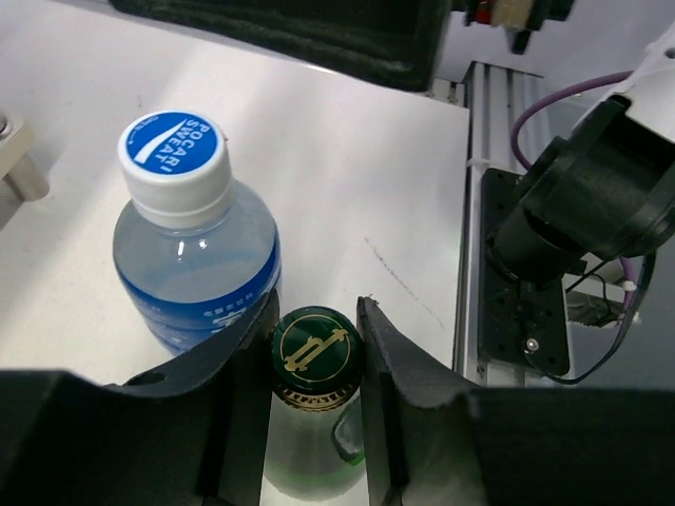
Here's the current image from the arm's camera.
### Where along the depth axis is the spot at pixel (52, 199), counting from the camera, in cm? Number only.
33.2

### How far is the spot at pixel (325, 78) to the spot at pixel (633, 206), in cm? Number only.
34.0

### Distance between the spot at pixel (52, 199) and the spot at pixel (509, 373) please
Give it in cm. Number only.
38.6

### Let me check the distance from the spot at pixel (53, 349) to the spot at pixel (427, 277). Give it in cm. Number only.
28.0

